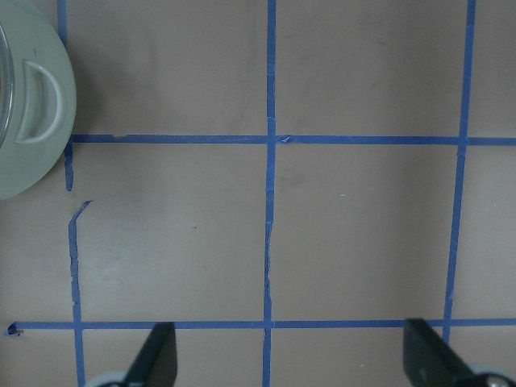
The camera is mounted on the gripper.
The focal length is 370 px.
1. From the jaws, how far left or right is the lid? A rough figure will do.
left 22 cm
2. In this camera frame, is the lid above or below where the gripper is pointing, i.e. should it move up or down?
up
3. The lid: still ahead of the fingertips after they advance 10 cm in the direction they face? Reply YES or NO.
YES
